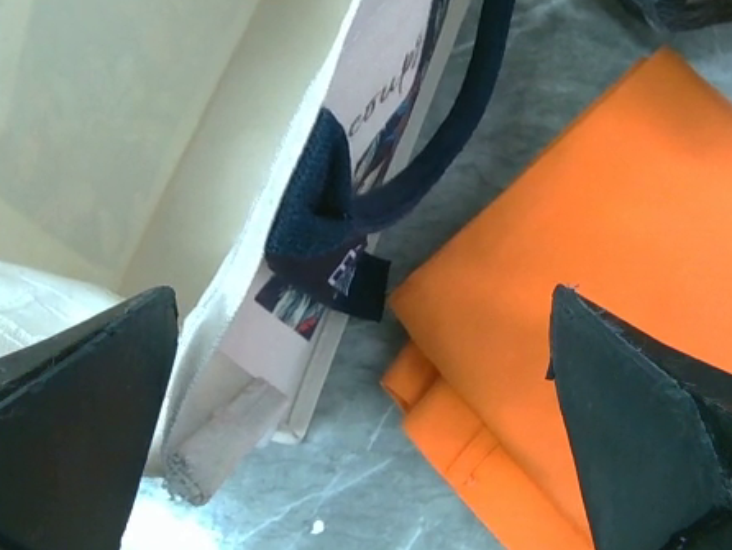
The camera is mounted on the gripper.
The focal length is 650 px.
**Question:** For this image, determine the depth of the folded orange cloth at (665, 197).
[A] 52.3 cm
[B] 36.8 cm
**Answer:** B

**Question:** Distance of the dark strap at (494, 46) from the lens?
[A] 13.4 cm
[B] 25.4 cm
**Answer:** B

**Question:** Which one is deeper in the image, the spot at (663, 381) or the spot at (391, 462)?
[A] the spot at (391, 462)
[B] the spot at (663, 381)
**Answer:** A

**Question:** Could you figure out which of the spot at (191, 347) and the spot at (614, 516) is farther away?
[A] the spot at (614, 516)
[B] the spot at (191, 347)
**Answer:** B

**Question:** Which sits closer to the camera, the spot at (401, 25) or the spot at (183, 146), in this frame?
[A] the spot at (401, 25)
[B] the spot at (183, 146)
**Answer:** A

**Question:** If I'm looking through this camera, how far away is the spot at (212, 207)?
[A] 79.7 cm
[B] 40.2 cm
**Answer:** B

**Question:** Tell me how far it is between the spot at (401, 25) and the folded orange cloth at (665, 197).
[A] 23.8 cm
[B] 48.9 cm
**Answer:** A

